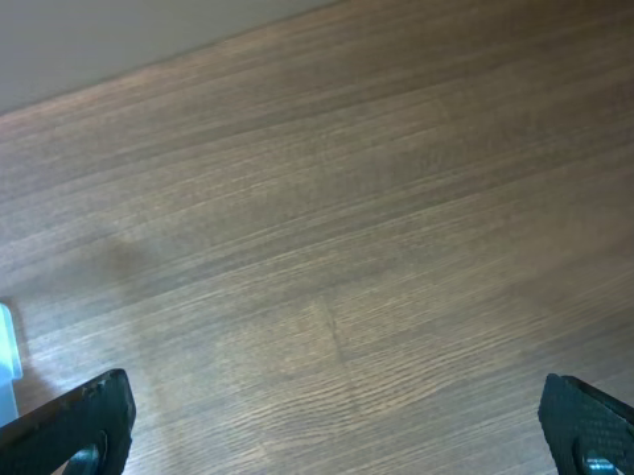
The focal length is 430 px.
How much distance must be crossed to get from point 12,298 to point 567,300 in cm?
45.5

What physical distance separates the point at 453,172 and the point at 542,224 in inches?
3.45

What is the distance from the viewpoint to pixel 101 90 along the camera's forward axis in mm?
438

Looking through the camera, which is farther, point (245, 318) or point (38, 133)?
point (38, 133)

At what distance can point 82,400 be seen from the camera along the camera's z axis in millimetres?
79

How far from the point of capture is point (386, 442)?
0.31 metres

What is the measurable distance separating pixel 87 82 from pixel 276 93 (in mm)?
190

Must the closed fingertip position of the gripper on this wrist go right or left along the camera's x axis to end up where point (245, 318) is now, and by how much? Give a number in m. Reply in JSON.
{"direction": "left", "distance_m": 0.063}

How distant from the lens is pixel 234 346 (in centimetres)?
34.2

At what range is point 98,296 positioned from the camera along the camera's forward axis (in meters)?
0.37

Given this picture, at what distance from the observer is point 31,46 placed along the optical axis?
15.32 inches

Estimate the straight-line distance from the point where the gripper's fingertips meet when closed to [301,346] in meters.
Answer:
0.25

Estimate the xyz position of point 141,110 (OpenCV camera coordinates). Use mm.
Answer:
(-168, -124, 426)

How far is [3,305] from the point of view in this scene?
37.0 cm

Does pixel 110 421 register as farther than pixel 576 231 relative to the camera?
No

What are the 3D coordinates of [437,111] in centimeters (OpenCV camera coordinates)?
(11.5, -11.9, 39.7)

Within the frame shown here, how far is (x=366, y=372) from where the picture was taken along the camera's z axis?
32.6 centimetres

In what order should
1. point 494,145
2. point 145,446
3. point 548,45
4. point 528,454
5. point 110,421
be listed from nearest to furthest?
point 110,421 < point 528,454 < point 145,446 < point 494,145 < point 548,45

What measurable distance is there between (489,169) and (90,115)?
1.252 feet

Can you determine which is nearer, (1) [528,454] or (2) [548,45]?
(1) [528,454]

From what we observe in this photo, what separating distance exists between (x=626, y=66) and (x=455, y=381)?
35.0cm

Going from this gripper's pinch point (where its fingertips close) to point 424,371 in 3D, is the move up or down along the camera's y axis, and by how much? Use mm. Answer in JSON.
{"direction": "down", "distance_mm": 68}

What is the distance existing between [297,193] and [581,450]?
12.61 inches

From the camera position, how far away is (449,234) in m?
0.36

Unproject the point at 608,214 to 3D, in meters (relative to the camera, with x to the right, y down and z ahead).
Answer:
(0.250, -0.020, 0.348)

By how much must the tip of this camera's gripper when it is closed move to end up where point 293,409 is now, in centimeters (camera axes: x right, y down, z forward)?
(-2.3, 9.4, 22.8)

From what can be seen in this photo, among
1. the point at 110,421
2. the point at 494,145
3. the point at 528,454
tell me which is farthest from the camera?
the point at 494,145
